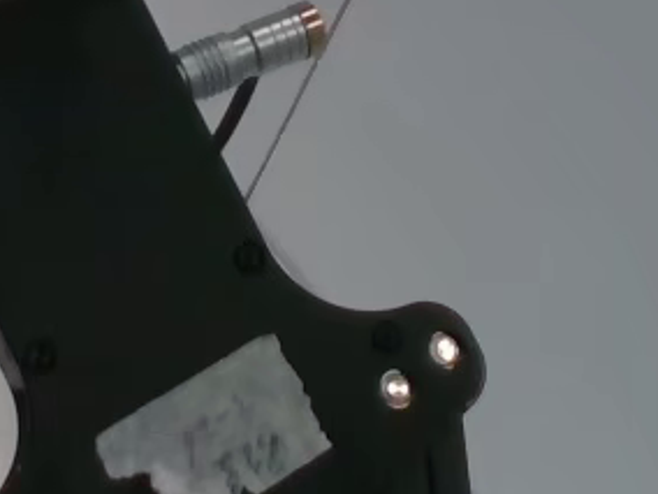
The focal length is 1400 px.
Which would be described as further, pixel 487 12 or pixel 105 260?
pixel 487 12

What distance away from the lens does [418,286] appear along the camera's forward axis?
2.192ft

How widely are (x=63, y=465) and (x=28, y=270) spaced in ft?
0.10

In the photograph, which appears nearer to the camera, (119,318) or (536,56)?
(119,318)

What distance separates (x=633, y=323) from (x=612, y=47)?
11.1 cm

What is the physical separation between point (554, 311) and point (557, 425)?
0.05 meters

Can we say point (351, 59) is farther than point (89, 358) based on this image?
Yes

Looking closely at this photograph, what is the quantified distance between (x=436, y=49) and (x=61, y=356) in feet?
1.52

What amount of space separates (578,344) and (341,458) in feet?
1.34

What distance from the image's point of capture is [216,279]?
0.21 meters

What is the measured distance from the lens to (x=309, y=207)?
2.354 ft

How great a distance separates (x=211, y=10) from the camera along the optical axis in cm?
75.3

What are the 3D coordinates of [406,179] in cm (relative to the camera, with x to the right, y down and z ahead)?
(3.6, -3.1, 66.9)

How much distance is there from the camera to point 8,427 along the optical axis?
0.51m

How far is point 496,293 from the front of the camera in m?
0.64

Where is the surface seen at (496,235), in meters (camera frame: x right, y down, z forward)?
(0.074, -0.005, 0.632)

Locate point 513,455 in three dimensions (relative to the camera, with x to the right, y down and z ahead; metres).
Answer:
(0.082, 0.093, 0.634)

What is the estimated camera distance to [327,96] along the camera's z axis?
701mm

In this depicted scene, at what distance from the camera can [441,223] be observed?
655 millimetres

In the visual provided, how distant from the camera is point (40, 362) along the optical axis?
0.20 metres

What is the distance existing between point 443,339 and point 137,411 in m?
0.05
